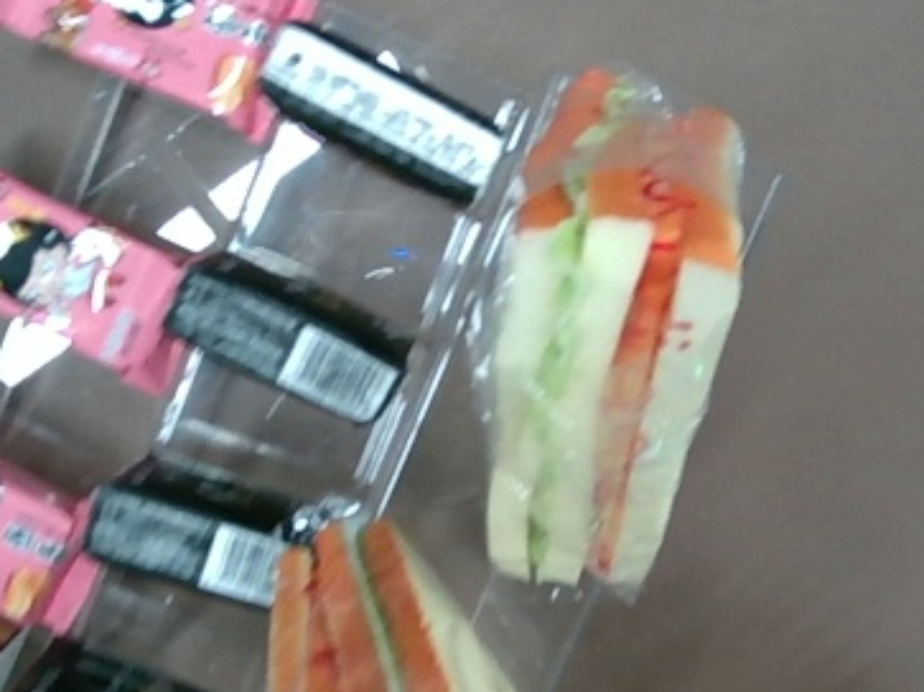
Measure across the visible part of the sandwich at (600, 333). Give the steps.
Physical size: about 4.8 cm
Edge pixels: (497, 316), (720, 354)
Apparent size = sqrt((720 - 497)^2 + (354 - 316)^2) = 226 px
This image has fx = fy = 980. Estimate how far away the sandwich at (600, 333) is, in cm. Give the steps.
Distance = focal length * physical size / apparent size = 980 * 4.8 / 226 = 20.8 cm
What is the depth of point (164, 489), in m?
0.31
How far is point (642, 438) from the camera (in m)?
0.23
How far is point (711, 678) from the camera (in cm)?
47.9
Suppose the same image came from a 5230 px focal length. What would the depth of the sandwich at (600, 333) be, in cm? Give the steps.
Distance = focal length * physical size / apparent size = 5230 * 4.8 / 226 = 111.1 cm
